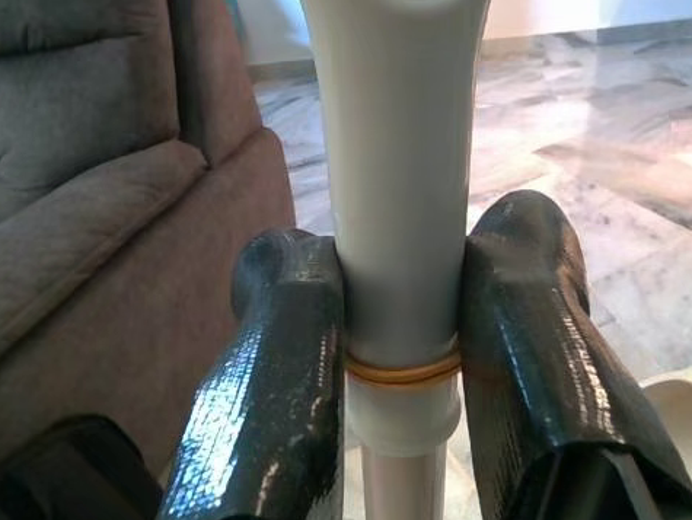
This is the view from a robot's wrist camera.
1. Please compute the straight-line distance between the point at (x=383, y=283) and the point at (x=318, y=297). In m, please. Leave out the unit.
0.013
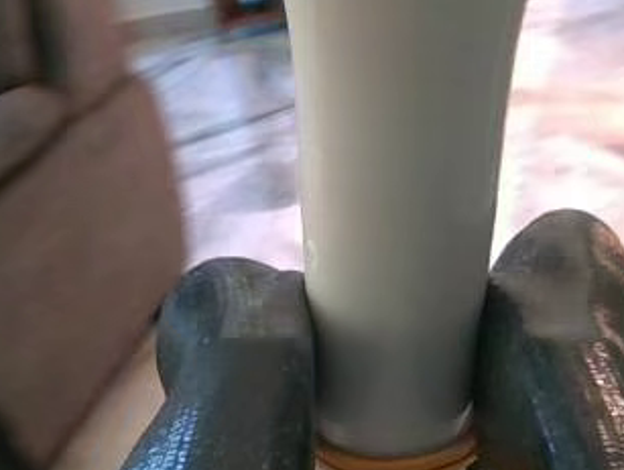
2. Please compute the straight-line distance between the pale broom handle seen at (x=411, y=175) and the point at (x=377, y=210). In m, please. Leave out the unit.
0.005
